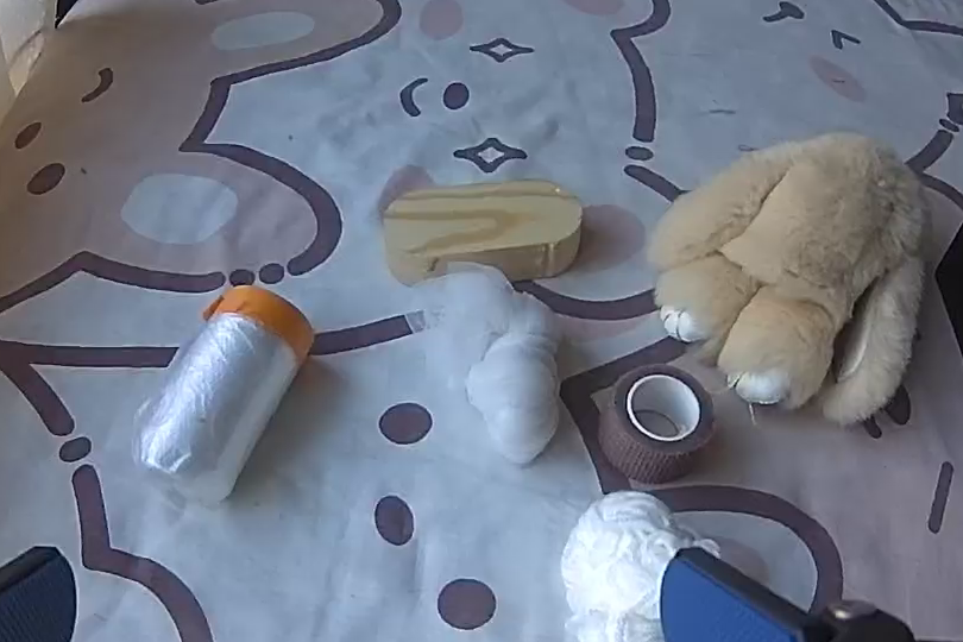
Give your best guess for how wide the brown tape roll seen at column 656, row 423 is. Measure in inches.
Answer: The brown tape roll seen at column 656, row 423: about 1.5 in.
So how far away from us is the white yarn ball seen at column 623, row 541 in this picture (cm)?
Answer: About 28.8 cm.
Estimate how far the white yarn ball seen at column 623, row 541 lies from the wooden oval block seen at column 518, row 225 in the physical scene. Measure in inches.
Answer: 6.6 in
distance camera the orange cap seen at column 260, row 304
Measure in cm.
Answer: Approximately 36.4 cm.
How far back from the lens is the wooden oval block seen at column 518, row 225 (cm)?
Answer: 40.3 cm, roughly.
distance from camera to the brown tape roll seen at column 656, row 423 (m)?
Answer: I'd estimate 0.356 m.
